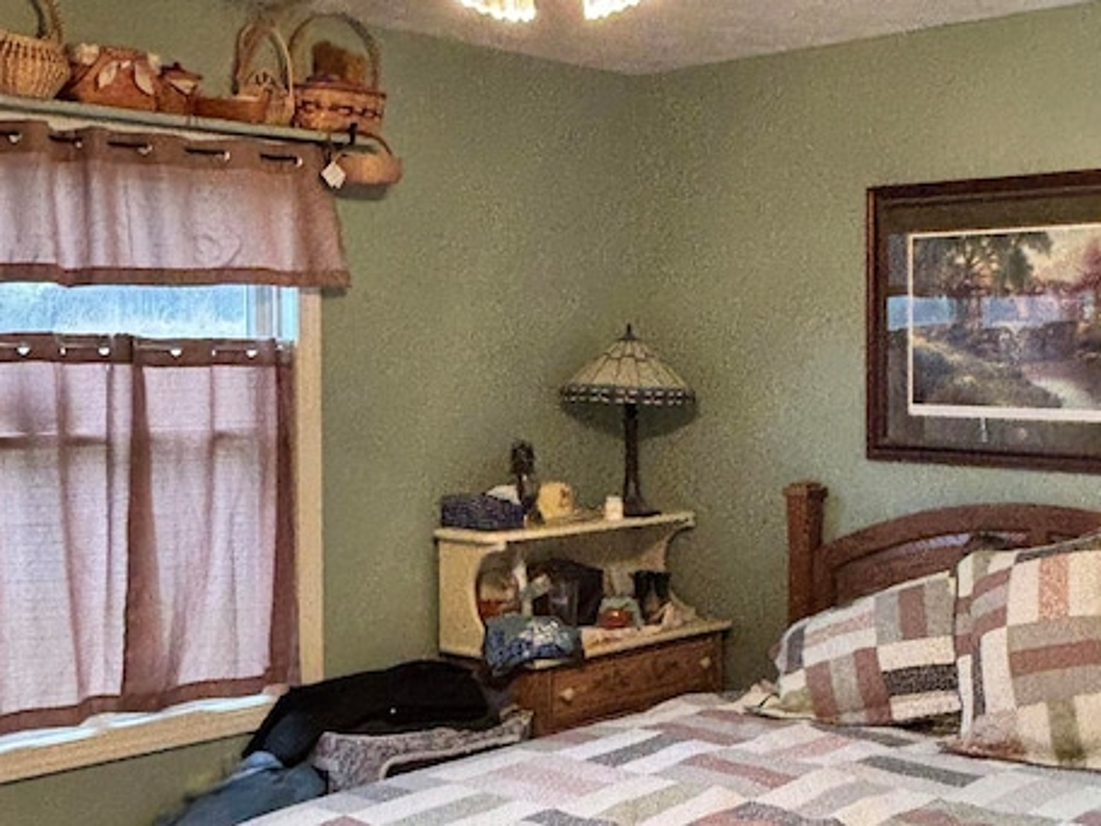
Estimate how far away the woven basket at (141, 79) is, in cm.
330.5
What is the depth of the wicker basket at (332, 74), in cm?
373.3
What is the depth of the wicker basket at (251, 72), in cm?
363.5
